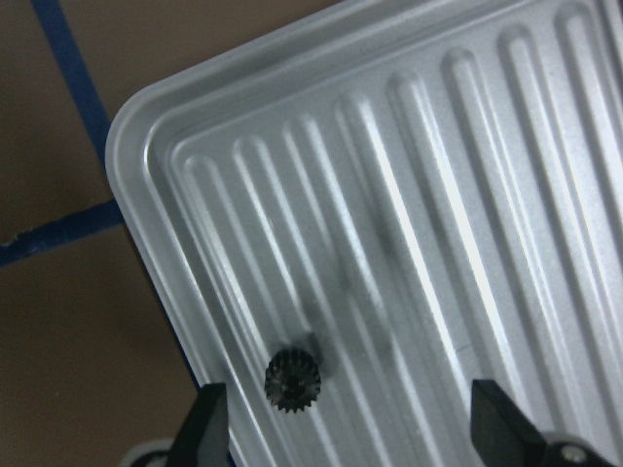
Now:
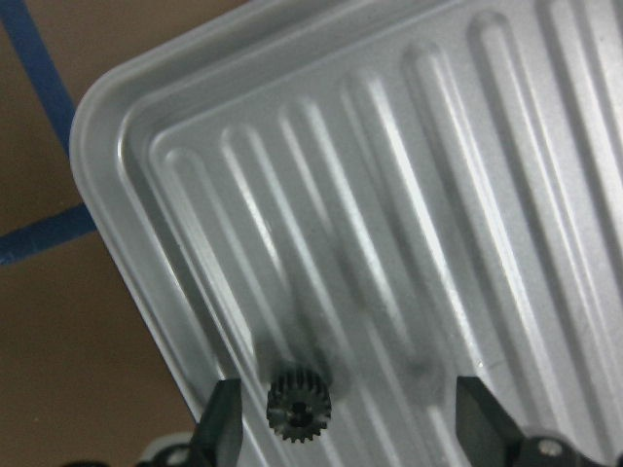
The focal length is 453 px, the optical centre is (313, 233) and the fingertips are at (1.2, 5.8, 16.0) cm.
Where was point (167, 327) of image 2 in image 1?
[181, 310]
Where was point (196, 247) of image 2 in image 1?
[207, 240]
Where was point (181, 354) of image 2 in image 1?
[192, 334]
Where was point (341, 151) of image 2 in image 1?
[334, 160]
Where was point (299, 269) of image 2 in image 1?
[296, 261]
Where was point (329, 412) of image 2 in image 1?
[319, 387]
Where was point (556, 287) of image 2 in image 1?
[514, 281]
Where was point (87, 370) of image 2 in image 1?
[106, 347]
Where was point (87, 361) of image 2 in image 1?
[107, 339]
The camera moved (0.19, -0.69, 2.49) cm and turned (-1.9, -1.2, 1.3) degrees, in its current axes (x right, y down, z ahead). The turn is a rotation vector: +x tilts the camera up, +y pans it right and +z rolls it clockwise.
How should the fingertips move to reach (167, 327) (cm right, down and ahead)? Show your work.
In image 1: (181, 310)
Lens distortion: small
Corrected for the turn = (181, 310) rotated by (1.9, 1.2, -1.3) degrees = (193, 297)
Parallax in y = 297 - 327 = -30 px
Pixels from centre = 297 - 233 = 64 px
Depth = (focal length * move down - pixels from centre * move ahead) / parallax = (453 * (-0.69) - 64 * 2.49) / (-30) = (-312.57 - 159.36) / (-30) = -471.93 / (-30) = 15.7 cm
Right of the camera = (x - centre x) * depth / focal length = (167 - 313) * 15.7 / 453 = -5.1 cm
Down from the camera = (y - centre y) * depth / focal length = (327 - 233) * 15.7 / 453 = 3.3 cm
From the fingertips = (right, down, depth) - fingertips = (-5.1, 3.3, 15.7) - (1.2, 5.8, 16.0) = (-6.3, -2.5, -0.3) cm
Is that point where the fingertips would close? no
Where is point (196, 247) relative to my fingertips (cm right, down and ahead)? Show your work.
In image 1: (207, 240)
Lens distortion: small
Corrected for the turn = (207, 240) rotated by (1.9, 1.2, -1.3) degrees = (217, 227)
Parallax in x = 217 - 196 = 21 px
Pixels from centre = 217 - 313 = -96 px
Depth = (focal length * move right - pixels from centre * move ahead) / parallax = (453 * 0.19 - (-96) * 2.49) / 21 = (86.07 - (-239.04)) / 21 = 325.11 / 21 = 15.5 cm
Right of the camera = (x - centre x) * depth / focal length = (196 - 313) * 15.5 / 453 = -4.0 cm
Down from the camera = (y - centre y) * depth / focal length = (247 - 233) * 15.5 / 453 = 0.5 cm
From the fingertips = (right, down, depth) - fingertips = (-4.0, 0.5, 15.5) - (1.2, 5.8, 16.0) = (-5.2, -5.3, -0.5) cm
Is that point where the fingertips would close? no
